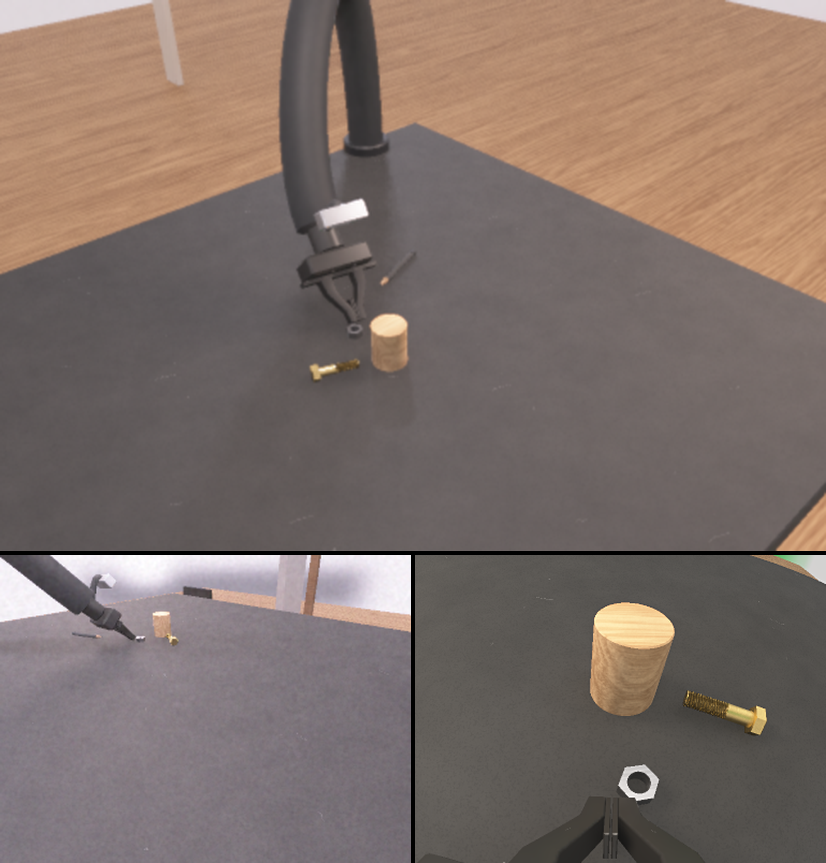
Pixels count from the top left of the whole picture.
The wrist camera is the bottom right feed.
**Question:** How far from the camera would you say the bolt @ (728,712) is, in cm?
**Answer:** 16.6 cm.

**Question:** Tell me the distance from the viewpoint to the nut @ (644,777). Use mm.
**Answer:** 140 mm.

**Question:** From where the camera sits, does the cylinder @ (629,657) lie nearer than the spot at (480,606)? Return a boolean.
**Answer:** True

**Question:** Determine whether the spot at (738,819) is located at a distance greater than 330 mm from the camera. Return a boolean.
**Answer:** False

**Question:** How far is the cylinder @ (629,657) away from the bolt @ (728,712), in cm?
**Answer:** 8.2 cm.

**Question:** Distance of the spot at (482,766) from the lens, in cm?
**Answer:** 13.5 cm.

